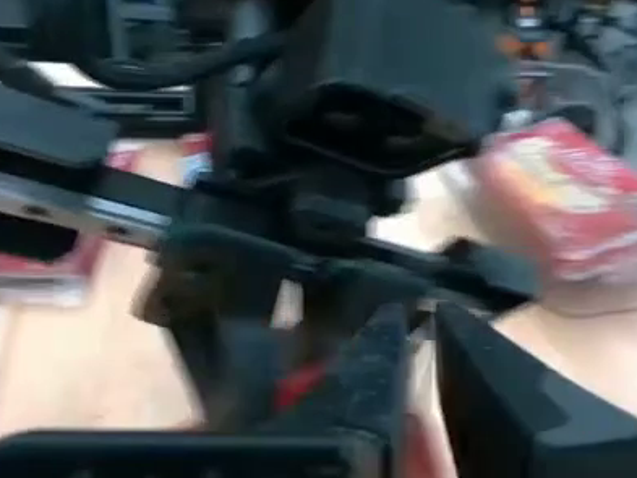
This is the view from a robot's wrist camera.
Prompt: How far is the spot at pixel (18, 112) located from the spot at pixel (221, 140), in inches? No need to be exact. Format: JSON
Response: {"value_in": 2}

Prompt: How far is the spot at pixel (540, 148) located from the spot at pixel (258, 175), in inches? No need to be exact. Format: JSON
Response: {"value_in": 13}

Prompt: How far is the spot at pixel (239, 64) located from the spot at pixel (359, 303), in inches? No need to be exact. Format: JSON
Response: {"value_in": 3}

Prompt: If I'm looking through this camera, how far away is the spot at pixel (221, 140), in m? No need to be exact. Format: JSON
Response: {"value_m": 0.16}

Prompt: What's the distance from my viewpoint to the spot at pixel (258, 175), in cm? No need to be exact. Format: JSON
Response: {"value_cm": 15}

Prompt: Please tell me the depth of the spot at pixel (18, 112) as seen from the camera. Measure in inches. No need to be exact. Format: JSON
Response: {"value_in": 5}

